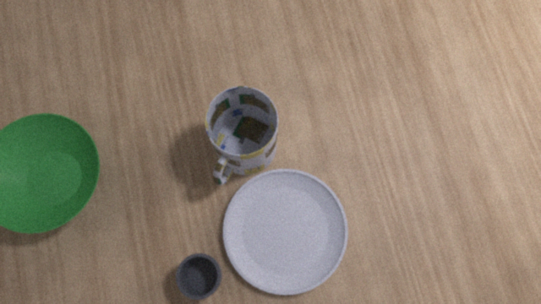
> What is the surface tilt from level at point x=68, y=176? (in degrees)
0
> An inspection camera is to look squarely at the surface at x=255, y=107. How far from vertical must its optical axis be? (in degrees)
90
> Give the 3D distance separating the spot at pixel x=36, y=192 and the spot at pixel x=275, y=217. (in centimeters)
30
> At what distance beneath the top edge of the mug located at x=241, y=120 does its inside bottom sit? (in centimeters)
10
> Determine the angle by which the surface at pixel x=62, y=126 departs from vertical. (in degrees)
39
